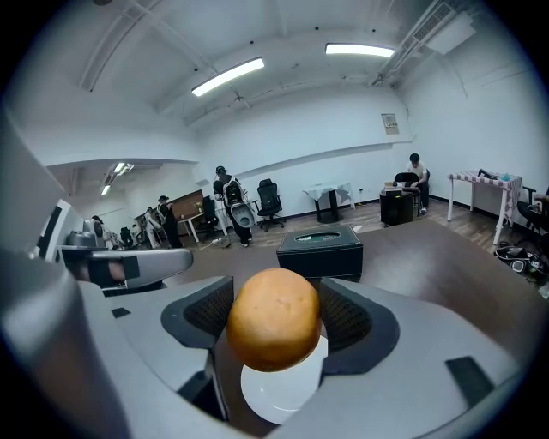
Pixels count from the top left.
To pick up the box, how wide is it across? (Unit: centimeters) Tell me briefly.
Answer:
Roughly 14.8 centimetres.
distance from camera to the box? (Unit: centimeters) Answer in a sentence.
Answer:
The box sits about 29.5 centimetres away.
